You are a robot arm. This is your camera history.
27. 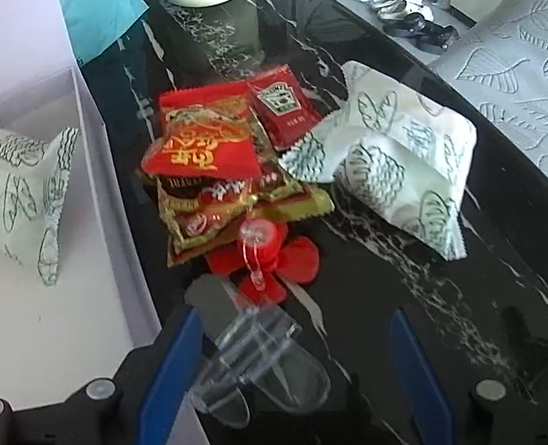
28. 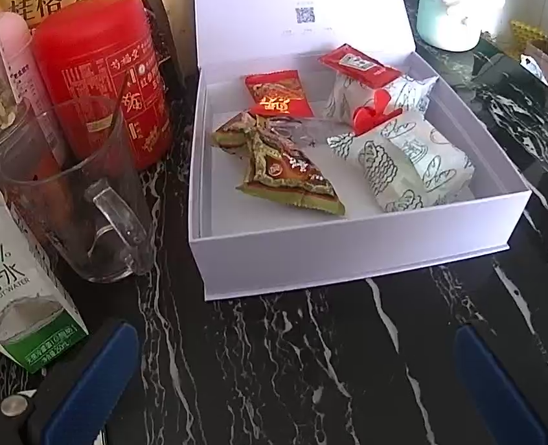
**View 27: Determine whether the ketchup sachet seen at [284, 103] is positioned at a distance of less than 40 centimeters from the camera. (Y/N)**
Y.

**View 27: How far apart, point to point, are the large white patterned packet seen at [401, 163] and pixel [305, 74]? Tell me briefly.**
It comes to 13.2 centimeters.

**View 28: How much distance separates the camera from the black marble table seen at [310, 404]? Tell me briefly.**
20.8 centimeters from the camera.

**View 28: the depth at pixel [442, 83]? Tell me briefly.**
Estimated at 32.5 centimeters.

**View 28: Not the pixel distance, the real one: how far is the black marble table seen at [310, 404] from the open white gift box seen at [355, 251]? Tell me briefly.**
About 9.6 centimeters, straight-line.

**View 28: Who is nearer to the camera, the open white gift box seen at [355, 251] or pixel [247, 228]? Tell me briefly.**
The open white gift box seen at [355, 251] is the nearer one.

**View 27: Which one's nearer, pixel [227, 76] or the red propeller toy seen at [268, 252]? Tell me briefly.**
The nearer one is the red propeller toy seen at [268, 252].

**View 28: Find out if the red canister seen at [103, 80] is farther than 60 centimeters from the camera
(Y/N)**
N.

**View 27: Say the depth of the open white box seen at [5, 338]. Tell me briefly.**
Around 18.4 centimeters.

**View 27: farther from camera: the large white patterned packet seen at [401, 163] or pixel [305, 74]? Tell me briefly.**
pixel [305, 74]

